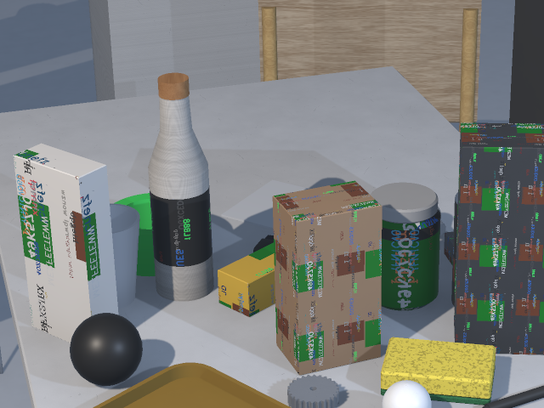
Operator: Tell me how far into the scene the box at <65, 238> sits, measured from the camera. (in metres)
Robot: Roughly 1.36 m.
Operator: Tell me how far into the scene point <293, 281> sits, measured from the camera. (in metres)
Robot: Roughly 1.32 m.
Operator: Tell me how far into the scene the ball at <105, 349> sits, measured from the camera. (in metres)
Robot: Roughly 1.31 m.
Operator: Tell me how far into the scene the gear at <313, 393> sits, measured from the camera. (in metres)
Robot: Roughly 1.30 m.
